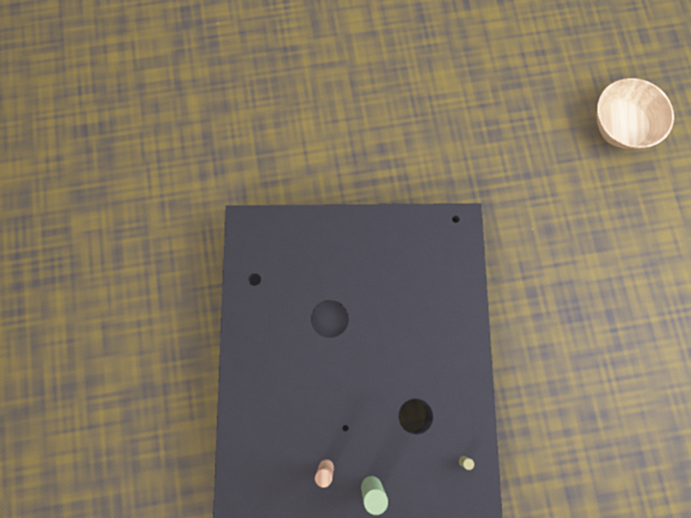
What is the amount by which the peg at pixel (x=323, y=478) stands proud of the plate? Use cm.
about 5.1 centimeters
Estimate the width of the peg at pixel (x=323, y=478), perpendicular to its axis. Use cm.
about 0.9 centimeters
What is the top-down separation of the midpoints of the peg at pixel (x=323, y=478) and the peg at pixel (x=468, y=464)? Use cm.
about 8.9 centimeters
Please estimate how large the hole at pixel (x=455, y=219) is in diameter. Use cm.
about 0.6 centimeters
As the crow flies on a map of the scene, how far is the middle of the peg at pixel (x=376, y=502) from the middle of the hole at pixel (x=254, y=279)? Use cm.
about 15.8 centimeters
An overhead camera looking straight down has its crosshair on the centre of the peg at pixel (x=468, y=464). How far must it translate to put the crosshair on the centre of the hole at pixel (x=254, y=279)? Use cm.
about 18.5 centimeters
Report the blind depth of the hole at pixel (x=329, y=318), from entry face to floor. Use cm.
about 0.7 centimeters
